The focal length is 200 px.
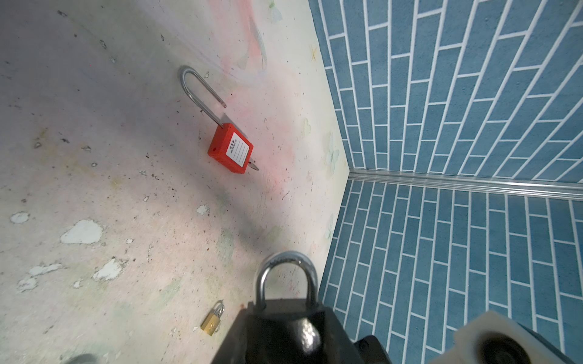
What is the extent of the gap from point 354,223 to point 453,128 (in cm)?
39.1

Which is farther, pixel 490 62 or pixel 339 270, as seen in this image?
pixel 339 270

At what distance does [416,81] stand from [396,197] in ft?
1.281

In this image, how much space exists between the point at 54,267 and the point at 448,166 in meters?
0.859

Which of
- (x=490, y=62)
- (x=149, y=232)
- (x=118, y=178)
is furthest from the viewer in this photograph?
(x=490, y=62)

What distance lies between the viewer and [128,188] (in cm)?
17.1

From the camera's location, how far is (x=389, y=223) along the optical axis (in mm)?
715

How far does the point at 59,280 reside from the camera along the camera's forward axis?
14.2cm

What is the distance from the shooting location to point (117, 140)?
160 millimetres

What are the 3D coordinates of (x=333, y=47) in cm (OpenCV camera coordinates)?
(11.2, -31.9, 46.1)

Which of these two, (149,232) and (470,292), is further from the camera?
(470,292)

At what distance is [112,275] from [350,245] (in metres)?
0.691

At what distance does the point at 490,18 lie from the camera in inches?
13.23

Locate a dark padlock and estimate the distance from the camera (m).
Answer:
[284,257], 0.089 m

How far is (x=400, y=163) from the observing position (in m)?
0.713

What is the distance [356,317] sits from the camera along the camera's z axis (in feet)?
2.090

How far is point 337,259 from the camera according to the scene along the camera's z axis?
28.88 inches

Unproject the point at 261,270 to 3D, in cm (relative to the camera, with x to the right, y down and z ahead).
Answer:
(-1.0, 2.9, 8.9)
